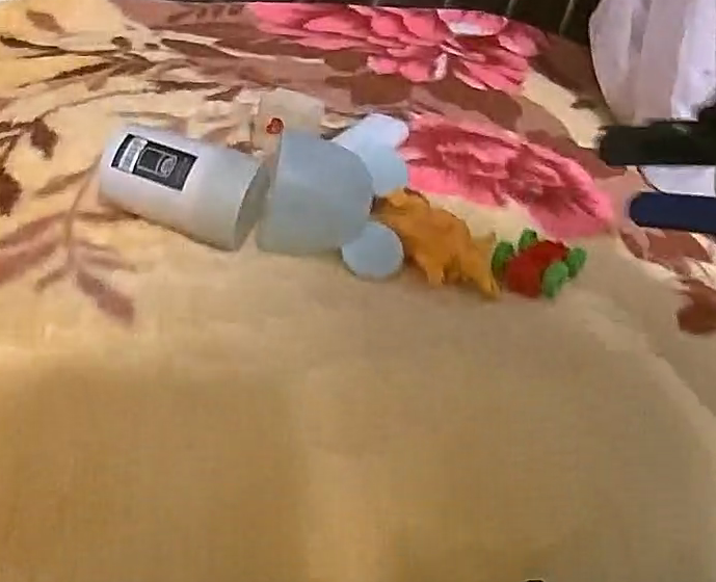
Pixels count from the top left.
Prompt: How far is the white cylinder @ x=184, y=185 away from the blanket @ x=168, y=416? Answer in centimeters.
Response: The estimated distance from the blanket @ x=168, y=416 to the white cylinder @ x=184, y=185 is 14.0 centimetres.

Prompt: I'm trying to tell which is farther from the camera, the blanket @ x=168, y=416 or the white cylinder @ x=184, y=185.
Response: Between the blanket @ x=168, y=416 and the white cylinder @ x=184, y=185, the greater distance from the camera belongs to the white cylinder.

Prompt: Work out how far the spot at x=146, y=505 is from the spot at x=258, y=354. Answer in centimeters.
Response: The spot at x=146, y=505 and the spot at x=258, y=354 sit about 7.6 centimetres from each other.

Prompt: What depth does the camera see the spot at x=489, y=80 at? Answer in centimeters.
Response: Along the camera's viewing axis, the spot at x=489, y=80 is 67.4 centimetres out.

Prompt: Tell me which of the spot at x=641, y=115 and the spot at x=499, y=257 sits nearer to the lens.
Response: Out of the spot at x=641, y=115 and the spot at x=499, y=257, closest to the camera is the spot at x=499, y=257.

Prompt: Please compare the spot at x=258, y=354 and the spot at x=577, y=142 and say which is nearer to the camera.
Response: Of the spot at x=258, y=354 and the spot at x=577, y=142, the shallower in depth is the spot at x=258, y=354.

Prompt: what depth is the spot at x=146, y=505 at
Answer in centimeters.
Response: From the viewpoint of this photo, the spot at x=146, y=505 is 15.7 centimetres away.

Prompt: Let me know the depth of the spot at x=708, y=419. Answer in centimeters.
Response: The estimated depth of the spot at x=708, y=419 from the camera is 26.2 centimetres.

